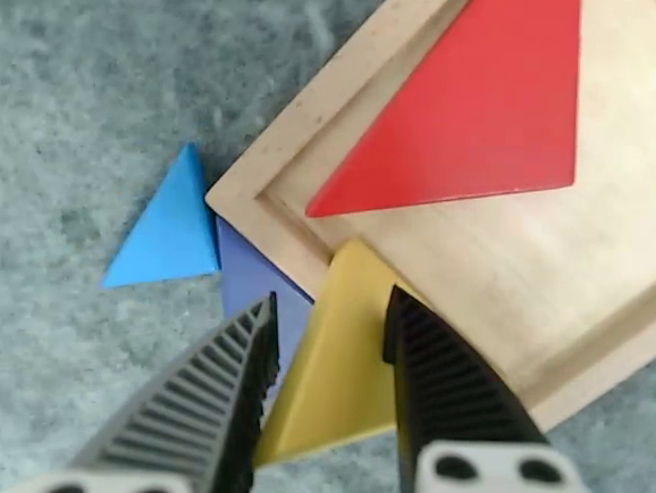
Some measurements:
Query: Is the blue triangle at pixel (166,235) in front of point (484,370), as seen from the camera?
Result: No
Query: Would point (396,226) be more than 30cm from the camera in this shot?
Result: No
Query: Checking: how far is point (59,186) from the blue triangle at pixel (166,235)? Give it in cm.
Result: About 3.3cm apart.
Query: From where this photo was taken, how far away is point (599,228)? Give it in cm.
Result: 13.7cm.
Query: Work out how far point (484,370) is from point (396,226). Give it in cm.
Result: approx 5.1cm
